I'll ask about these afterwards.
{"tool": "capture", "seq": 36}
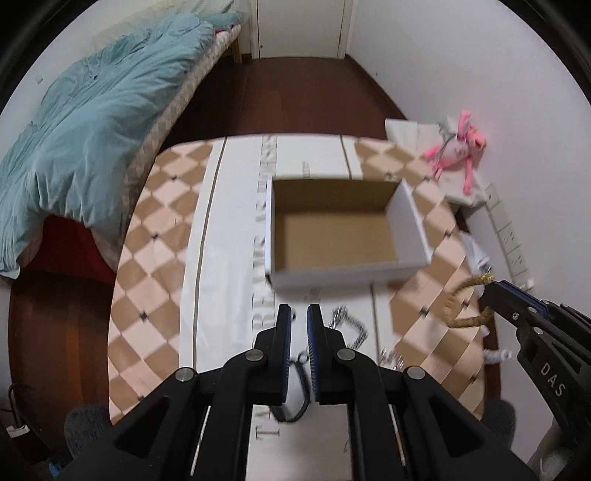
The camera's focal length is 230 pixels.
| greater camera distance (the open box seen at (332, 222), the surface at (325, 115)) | surface at (325, 115) |
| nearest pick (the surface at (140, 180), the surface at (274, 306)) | surface at (274, 306) |
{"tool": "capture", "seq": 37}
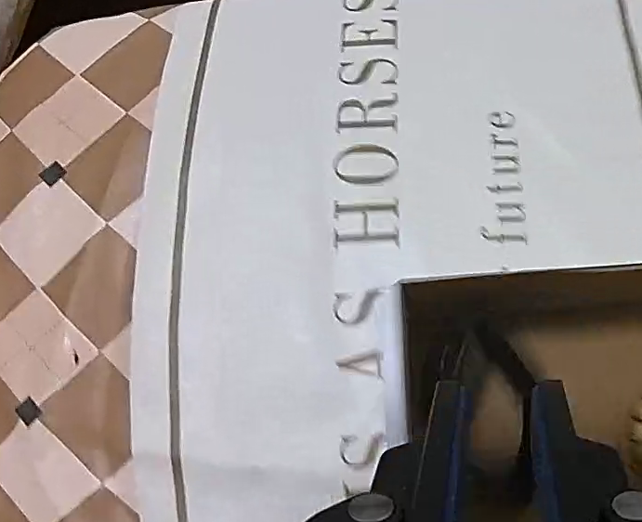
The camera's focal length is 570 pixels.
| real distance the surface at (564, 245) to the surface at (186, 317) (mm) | 171 |
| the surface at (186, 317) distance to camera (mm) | 252 |
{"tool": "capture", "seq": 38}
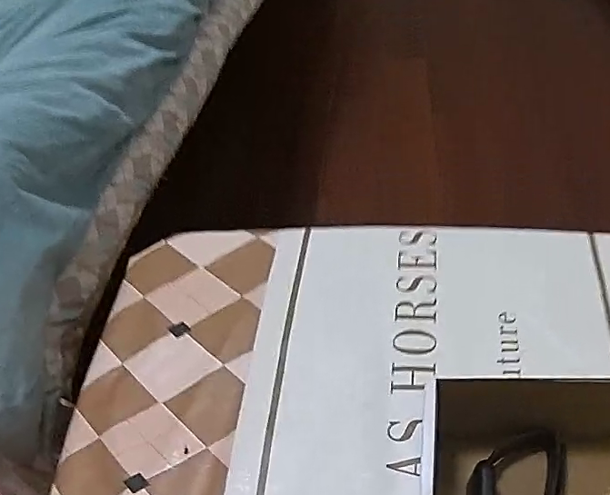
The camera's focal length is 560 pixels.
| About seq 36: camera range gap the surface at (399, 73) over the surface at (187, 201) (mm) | 651 |
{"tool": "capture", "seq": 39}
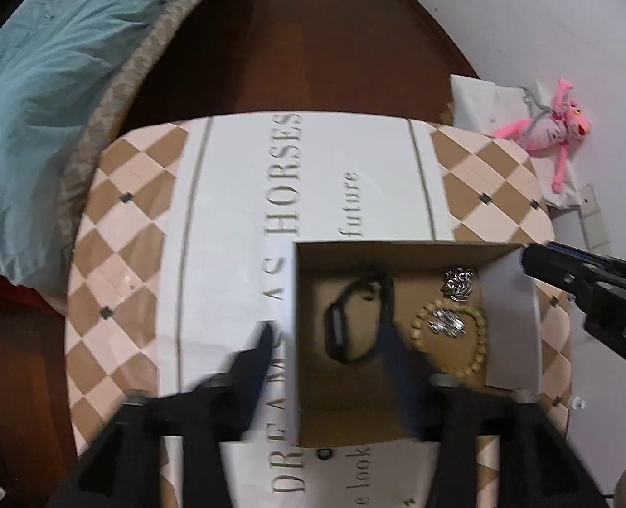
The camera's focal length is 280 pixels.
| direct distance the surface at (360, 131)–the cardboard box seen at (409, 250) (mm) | 162 |
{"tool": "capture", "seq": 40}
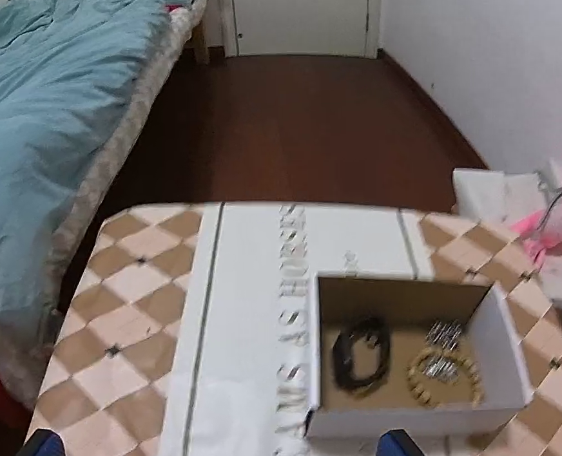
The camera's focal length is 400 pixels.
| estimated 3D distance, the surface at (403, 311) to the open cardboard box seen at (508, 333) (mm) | 105 |
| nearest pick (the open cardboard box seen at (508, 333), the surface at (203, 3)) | open cardboard box seen at (508, 333) |
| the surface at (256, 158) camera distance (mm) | 1415 |
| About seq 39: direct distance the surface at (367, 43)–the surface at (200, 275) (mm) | 1306 |
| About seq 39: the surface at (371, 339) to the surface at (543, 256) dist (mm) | 144 |
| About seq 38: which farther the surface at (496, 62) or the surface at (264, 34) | surface at (264, 34) |
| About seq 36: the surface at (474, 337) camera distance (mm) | 251 |
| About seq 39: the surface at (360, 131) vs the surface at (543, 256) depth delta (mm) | 161 |
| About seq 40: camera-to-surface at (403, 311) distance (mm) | 357 |
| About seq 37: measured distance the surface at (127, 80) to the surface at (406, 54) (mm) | 152 |
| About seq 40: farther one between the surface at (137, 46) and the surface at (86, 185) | surface at (137, 46) |
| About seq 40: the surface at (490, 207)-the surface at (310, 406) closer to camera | surface at (310, 406) |
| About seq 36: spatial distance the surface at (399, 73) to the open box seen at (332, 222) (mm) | 1390 |
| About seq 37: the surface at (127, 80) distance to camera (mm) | 292 |
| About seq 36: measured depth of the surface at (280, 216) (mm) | 319 |
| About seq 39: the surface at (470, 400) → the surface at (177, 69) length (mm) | 1369 |
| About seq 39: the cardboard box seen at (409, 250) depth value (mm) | 176 |
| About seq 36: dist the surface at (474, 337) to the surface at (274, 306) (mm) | 307 |
